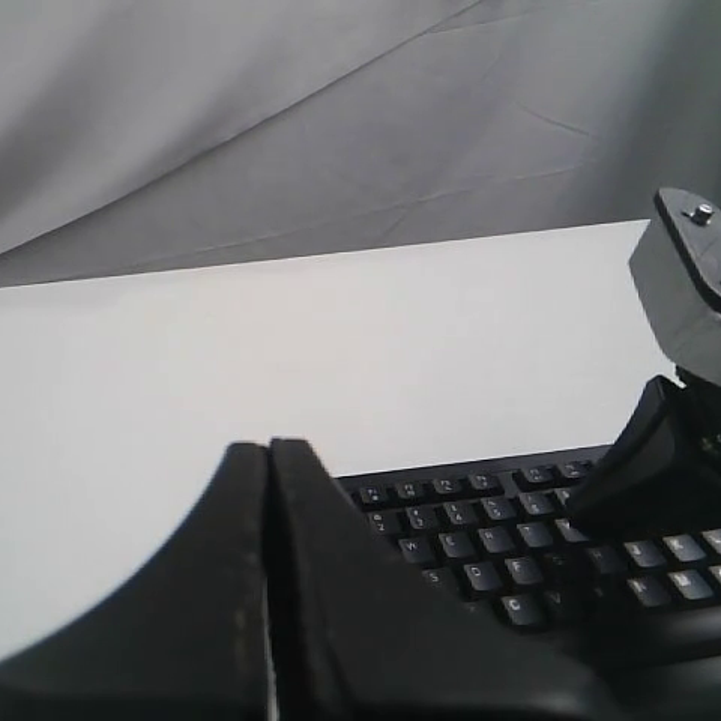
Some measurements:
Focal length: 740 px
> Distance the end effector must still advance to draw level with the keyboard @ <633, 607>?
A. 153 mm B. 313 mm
A
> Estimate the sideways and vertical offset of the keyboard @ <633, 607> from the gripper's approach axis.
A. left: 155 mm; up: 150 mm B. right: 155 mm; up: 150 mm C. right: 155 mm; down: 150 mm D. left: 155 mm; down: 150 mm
C
